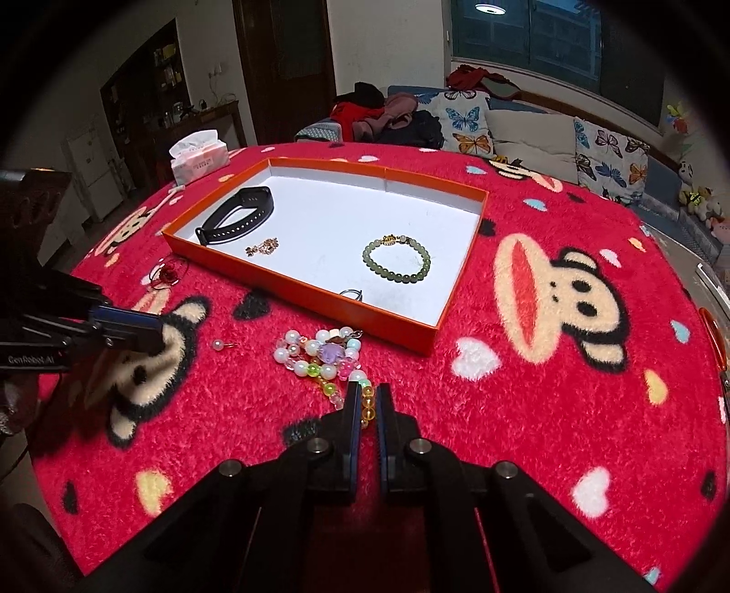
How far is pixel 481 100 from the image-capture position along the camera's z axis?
118.9 centimetres

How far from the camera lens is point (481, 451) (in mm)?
127

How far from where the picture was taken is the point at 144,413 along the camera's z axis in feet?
0.47

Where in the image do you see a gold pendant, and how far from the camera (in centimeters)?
(263, 247), 24.9 centimeters

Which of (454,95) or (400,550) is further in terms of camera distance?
(454,95)

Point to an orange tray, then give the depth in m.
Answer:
(291, 283), 0.177 m

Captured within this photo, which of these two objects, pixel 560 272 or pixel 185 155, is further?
pixel 185 155

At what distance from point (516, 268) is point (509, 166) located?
27.9 centimetres

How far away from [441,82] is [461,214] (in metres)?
1.86

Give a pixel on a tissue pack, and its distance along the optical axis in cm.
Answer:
(199, 158), 41.1 cm

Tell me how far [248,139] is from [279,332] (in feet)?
9.11

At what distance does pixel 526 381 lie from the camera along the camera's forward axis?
5.93 inches

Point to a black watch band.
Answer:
[237,219]

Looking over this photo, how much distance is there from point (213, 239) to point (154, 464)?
0.729ft

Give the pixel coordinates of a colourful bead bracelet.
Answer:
[320, 354]

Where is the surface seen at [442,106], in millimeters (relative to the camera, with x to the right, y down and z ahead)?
(451, -1235, 1271)

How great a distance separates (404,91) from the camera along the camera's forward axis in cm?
135.6

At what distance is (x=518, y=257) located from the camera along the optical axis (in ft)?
0.74

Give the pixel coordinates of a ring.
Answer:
(352,294)

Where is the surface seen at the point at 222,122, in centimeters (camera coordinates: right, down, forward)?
(-138.2, -186.1, 197.5)

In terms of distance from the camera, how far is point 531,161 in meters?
1.21

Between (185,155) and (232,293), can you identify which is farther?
(185,155)

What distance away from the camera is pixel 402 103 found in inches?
49.08
